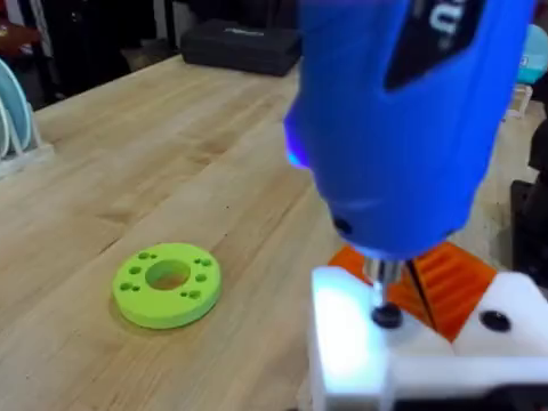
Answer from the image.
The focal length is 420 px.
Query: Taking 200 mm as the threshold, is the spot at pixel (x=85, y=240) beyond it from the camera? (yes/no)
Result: Yes.
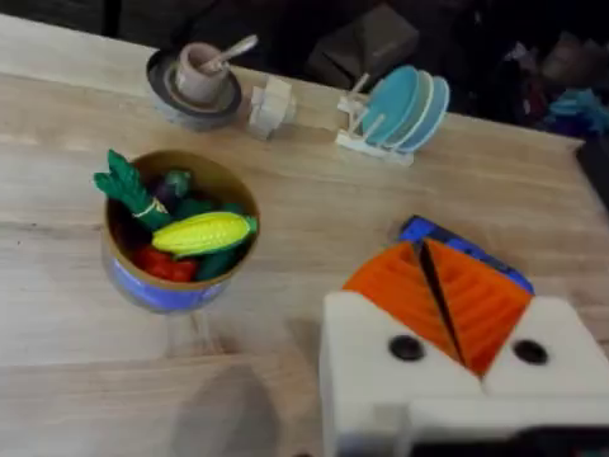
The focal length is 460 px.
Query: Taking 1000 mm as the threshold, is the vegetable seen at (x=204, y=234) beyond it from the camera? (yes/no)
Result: No.
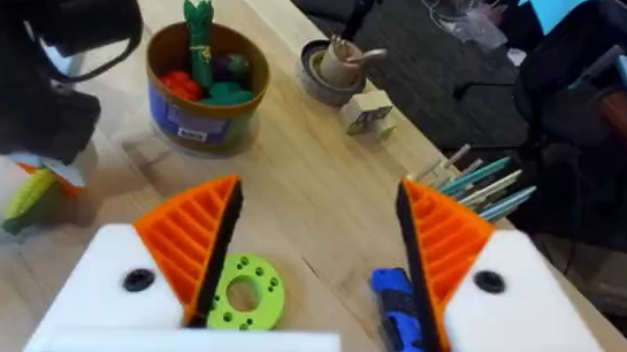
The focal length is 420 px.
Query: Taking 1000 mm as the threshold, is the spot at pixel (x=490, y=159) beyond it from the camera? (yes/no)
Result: Yes.
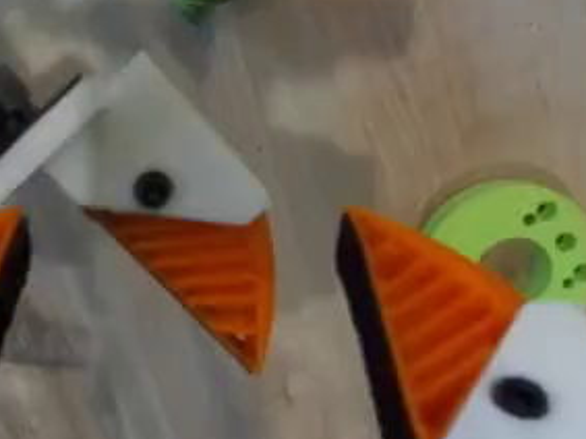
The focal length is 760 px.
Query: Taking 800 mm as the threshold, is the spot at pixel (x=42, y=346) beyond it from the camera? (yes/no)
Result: No.
